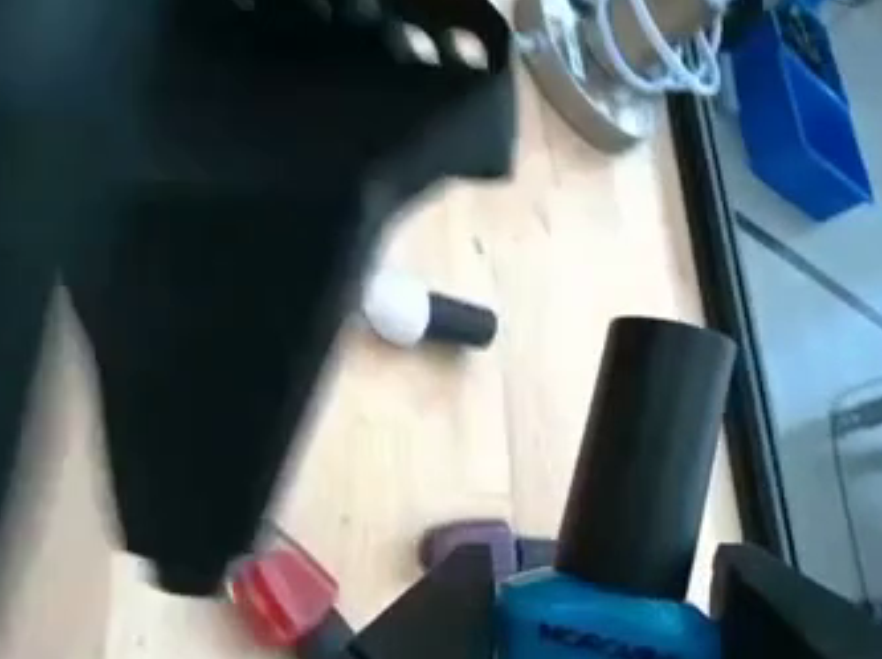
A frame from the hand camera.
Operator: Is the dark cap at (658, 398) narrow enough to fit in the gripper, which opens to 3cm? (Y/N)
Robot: Y
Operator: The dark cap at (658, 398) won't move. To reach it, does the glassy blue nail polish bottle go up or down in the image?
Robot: Up
